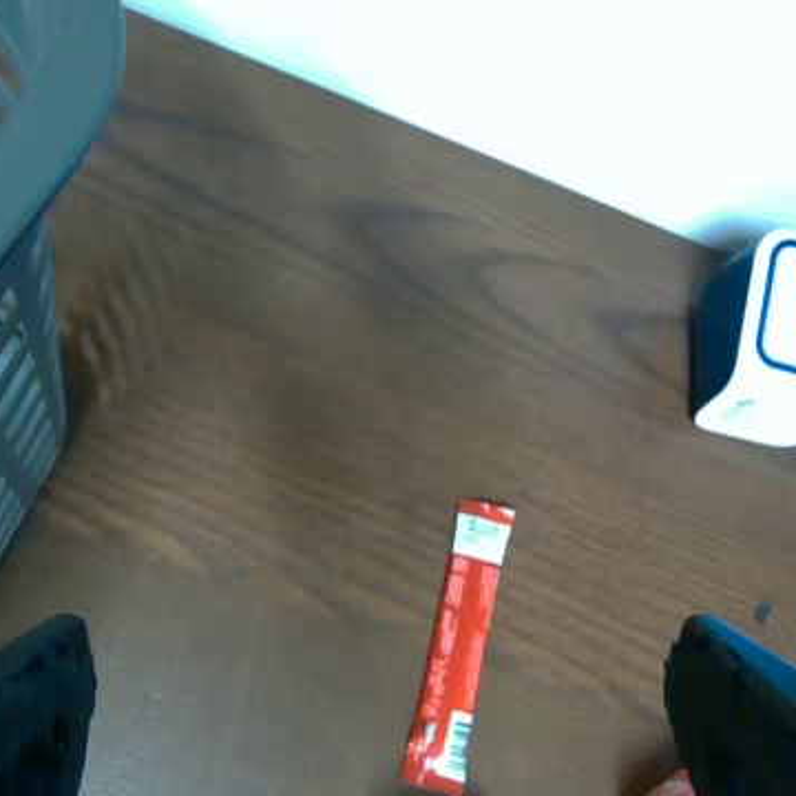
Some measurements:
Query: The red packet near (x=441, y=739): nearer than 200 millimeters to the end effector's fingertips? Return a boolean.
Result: False
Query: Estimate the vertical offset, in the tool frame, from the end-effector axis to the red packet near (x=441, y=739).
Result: Down: 260 millimeters
